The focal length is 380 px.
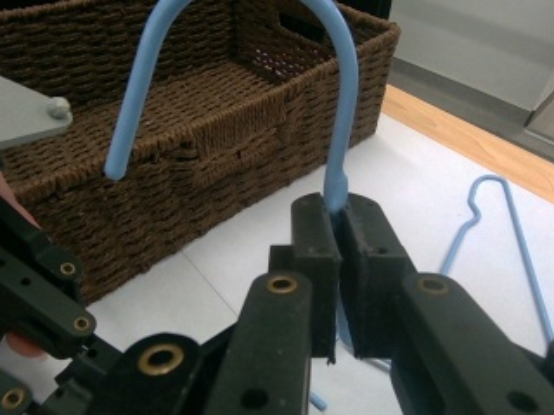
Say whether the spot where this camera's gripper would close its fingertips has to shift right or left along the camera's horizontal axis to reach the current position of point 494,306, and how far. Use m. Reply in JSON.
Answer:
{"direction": "right", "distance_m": 0.150}

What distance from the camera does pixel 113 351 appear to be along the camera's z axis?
14.7cm

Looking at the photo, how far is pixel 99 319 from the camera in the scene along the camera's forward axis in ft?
0.904

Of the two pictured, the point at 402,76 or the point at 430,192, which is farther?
the point at 402,76

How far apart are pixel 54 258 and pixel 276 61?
416mm

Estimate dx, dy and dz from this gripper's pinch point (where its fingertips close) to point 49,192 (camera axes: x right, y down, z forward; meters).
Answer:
(-0.138, -0.016, 0.097)

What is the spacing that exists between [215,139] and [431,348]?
231mm

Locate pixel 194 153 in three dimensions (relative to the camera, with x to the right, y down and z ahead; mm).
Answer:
(-55, -37, 259)

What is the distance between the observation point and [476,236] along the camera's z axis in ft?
1.062

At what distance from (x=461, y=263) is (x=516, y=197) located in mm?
112

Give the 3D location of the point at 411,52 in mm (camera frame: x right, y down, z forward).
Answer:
(629, -725, 1721)

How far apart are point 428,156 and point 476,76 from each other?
1465 mm

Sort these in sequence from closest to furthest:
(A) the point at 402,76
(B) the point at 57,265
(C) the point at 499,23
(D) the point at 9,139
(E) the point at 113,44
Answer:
(D) the point at 9,139 → (B) the point at 57,265 → (E) the point at 113,44 → (C) the point at 499,23 → (A) the point at 402,76

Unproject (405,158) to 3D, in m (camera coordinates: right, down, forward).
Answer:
(0.139, -0.053, 0.398)

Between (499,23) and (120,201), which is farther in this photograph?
(499,23)

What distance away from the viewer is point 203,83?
50.2 centimetres

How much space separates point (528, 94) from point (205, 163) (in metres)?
1.682

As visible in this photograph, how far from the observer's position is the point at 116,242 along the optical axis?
0.270 metres

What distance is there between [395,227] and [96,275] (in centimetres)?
24.4

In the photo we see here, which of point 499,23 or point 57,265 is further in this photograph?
point 499,23

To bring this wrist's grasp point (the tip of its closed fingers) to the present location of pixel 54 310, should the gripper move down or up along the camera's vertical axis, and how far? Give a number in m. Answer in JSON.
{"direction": "down", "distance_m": 0.027}

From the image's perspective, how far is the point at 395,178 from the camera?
1.235 ft

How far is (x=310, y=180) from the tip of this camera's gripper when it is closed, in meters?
0.266

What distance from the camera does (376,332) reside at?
0.252 feet

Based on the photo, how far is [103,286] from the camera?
0.280 metres

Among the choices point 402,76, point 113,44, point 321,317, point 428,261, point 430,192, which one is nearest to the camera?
point 321,317

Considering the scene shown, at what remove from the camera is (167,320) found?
274 millimetres
